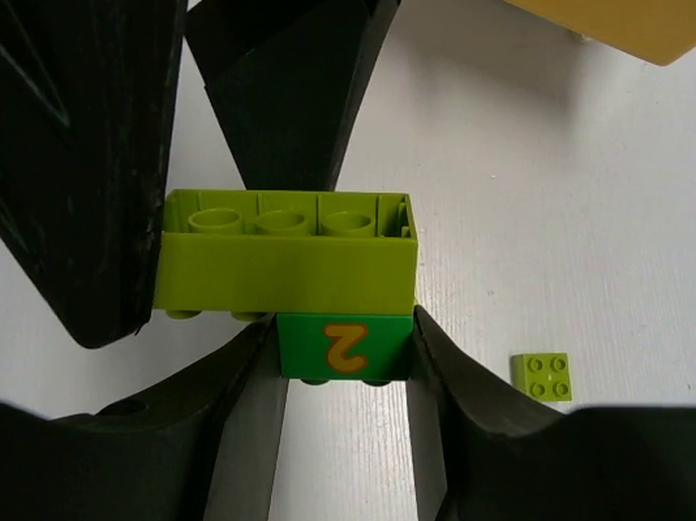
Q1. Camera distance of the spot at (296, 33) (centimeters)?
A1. 13.4 cm

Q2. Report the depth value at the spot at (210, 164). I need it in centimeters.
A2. 37.3 cm

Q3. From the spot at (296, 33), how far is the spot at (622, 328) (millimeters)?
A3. 333 mm

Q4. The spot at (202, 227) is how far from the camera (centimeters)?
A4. 11.9 cm

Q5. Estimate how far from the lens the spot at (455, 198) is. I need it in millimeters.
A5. 380 mm

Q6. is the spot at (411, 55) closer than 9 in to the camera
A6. No

